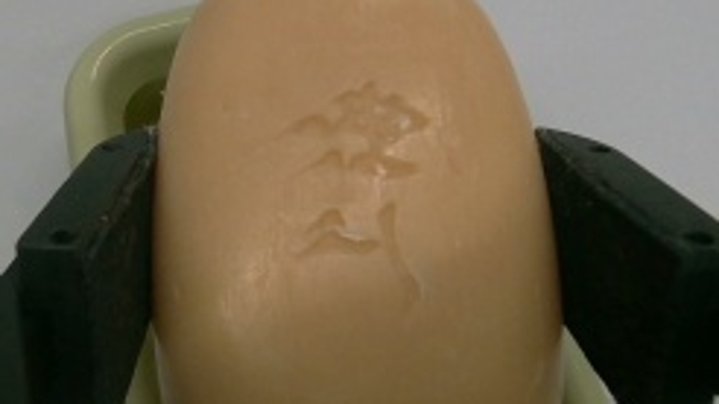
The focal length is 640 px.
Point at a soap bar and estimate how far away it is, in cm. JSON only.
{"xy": [360, 370], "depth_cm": 7.1}
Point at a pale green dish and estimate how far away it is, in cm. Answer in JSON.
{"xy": [118, 71], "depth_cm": 14.3}
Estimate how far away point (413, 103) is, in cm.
8.3
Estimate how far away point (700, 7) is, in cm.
18.2
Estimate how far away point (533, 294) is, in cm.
7.9
